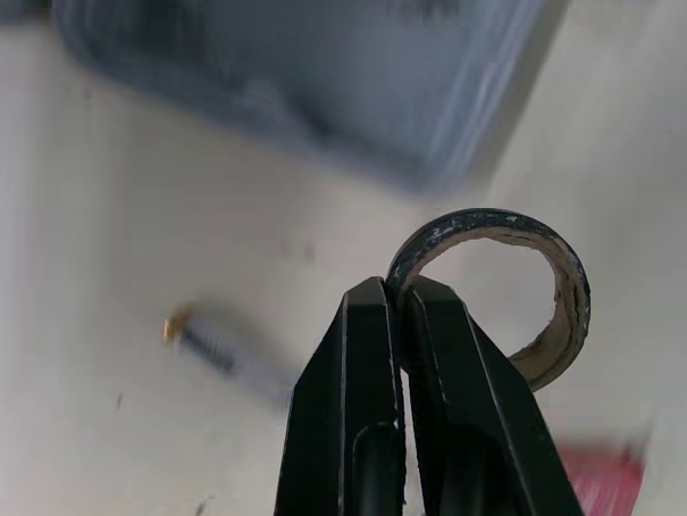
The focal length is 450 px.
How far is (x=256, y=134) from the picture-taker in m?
0.142

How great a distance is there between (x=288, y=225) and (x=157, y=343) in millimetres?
70

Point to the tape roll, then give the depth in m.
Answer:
[486,221], 0.082 m

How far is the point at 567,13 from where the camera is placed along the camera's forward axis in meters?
0.134

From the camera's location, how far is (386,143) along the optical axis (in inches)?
5.76

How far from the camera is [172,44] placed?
0.132 metres

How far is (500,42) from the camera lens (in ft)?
0.445

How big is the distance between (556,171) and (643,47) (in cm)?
4.5

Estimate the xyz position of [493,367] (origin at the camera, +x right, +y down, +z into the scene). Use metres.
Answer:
(0.023, 0.017, 0.067)

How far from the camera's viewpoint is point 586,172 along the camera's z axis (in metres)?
0.158

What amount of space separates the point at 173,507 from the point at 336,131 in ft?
0.569

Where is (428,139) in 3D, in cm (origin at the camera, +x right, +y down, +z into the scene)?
(2.8, -3.9, 14.7)

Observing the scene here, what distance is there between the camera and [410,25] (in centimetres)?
13.4

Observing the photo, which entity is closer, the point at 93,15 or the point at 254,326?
the point at 93,15

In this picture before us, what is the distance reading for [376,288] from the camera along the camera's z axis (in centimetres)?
8.5

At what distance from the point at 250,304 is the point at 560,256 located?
0.116m

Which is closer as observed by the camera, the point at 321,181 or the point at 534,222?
the point at 534,222

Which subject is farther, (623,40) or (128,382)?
(128,382)
